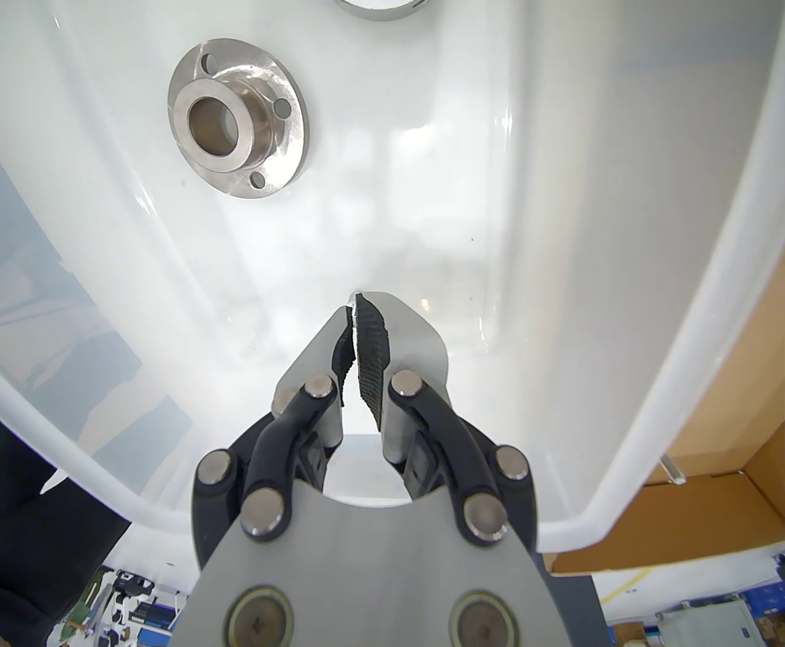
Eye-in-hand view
which one's actually smaller, the silver bolt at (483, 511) or the silver flange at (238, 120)?
The silver bolt.
For reaching the silver flange, does the silver bolt go up or down in the picture?
Up.
Tell me whether the silver bolt has to head closer to the camera or farther from the camera to reach the silver flange.
Farther.
Should the silver flange be slid right or left to be centred horizontally, assuming the camera doesn't move?
Right.
Which way across the photo must the silver bolt be dragged so that it reaches the silver flange? Answer right or left.
Left.
